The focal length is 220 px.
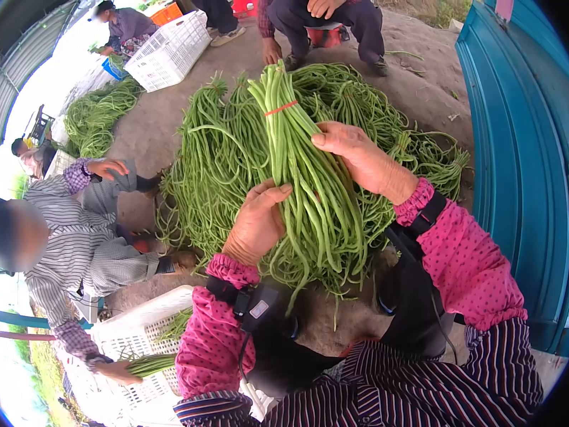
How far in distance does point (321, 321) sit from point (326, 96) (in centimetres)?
78.7

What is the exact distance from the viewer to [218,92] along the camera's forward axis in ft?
1.914

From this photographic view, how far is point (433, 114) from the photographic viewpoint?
0.737m

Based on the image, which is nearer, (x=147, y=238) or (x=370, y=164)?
(x=370, y=164)

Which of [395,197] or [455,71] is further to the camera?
[455,71]

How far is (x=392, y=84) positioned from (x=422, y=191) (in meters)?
0.915

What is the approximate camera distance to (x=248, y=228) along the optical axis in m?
0.275

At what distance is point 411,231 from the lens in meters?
0.257

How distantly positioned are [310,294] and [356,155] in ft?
1.853

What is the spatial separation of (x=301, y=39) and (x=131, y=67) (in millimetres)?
1230

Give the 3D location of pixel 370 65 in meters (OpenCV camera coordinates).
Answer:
(0.438, -0.720, 0.838)

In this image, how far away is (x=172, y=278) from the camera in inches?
32.62

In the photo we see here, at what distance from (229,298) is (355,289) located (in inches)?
20.14

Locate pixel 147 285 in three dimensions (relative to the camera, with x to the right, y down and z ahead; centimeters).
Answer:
(-63.7, 34.8, 84.4)

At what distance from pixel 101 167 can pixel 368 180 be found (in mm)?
756

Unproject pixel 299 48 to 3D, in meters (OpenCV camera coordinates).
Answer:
(0.088, -0.803, 0.843)

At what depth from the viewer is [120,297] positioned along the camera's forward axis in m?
0.880

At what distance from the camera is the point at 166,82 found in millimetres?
1144

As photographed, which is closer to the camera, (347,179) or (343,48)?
(347,179)

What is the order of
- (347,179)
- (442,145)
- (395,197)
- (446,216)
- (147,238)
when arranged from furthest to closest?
(147,238) → (442,145) → (347,179) → (395,197) → (446,216)

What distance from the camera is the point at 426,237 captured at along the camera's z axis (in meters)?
0.236

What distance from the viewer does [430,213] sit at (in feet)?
0.767

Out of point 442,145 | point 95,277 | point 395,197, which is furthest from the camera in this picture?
point 442,145
